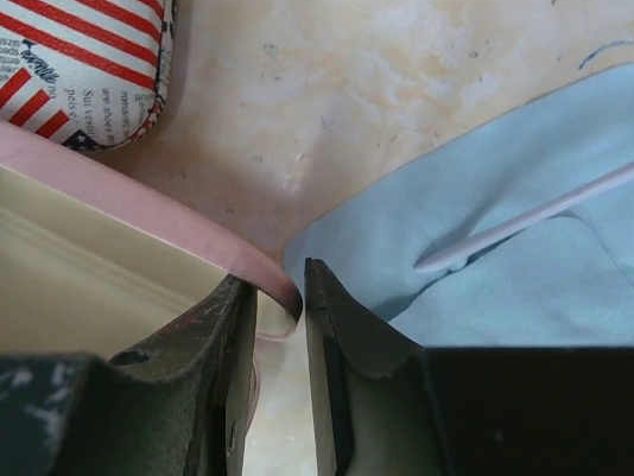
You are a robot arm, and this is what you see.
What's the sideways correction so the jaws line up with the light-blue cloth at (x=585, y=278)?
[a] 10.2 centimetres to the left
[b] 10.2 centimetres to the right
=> [b] 10.2 centimetres to the right
